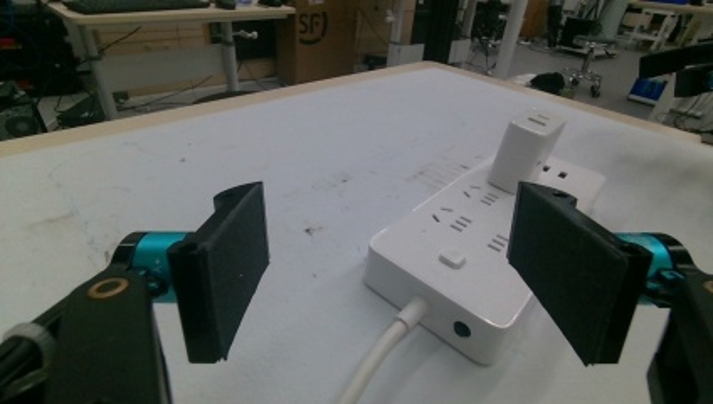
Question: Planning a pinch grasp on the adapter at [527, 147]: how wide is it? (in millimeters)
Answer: 34 millimeters.

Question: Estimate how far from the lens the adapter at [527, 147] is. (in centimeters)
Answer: 25.0 centimeters.

